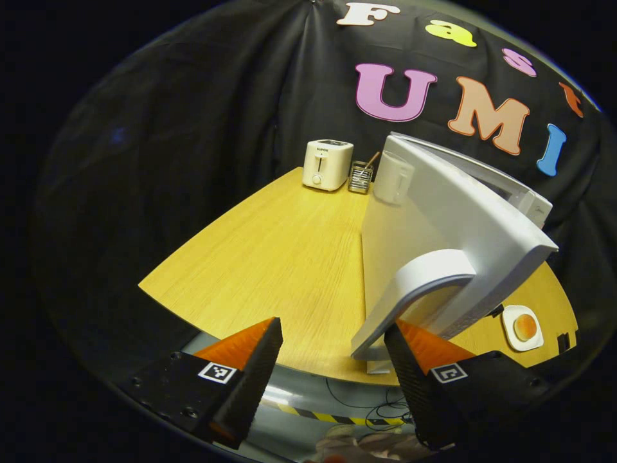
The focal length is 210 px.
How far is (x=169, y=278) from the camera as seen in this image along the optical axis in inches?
10.94

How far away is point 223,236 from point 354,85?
78.3 cm

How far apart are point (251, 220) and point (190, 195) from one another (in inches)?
9.55

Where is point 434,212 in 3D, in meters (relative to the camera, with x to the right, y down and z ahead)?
(0.091, -0.016, 0.129)

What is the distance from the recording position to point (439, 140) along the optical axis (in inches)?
22.83

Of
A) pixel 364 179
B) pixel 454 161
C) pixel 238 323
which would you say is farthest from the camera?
pixel 364 179

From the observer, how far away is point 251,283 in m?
0.301

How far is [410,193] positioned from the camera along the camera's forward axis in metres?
0.181

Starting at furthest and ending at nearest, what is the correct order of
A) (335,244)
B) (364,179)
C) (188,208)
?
(364,179), (188,208), (335,244)

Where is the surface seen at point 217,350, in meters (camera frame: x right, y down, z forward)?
(-0.055, 0.075, 0.091)

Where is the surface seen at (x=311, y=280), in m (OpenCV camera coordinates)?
(0.004, 0.089, 0.322)

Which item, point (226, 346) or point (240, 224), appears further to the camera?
point (240, 224)

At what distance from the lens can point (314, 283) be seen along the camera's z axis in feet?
1.030

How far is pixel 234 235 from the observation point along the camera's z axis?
39.8 cm

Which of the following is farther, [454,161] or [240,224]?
[240,224]

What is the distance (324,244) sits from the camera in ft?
1.332

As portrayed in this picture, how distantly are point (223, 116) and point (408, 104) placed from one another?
0.646m

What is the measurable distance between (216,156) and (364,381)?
69.5cm

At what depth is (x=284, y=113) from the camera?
72.6cm

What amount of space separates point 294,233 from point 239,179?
0.472 meters

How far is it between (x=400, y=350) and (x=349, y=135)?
82.9 cm

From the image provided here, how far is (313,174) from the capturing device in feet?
1.973

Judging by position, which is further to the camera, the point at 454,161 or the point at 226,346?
the point at 454,161
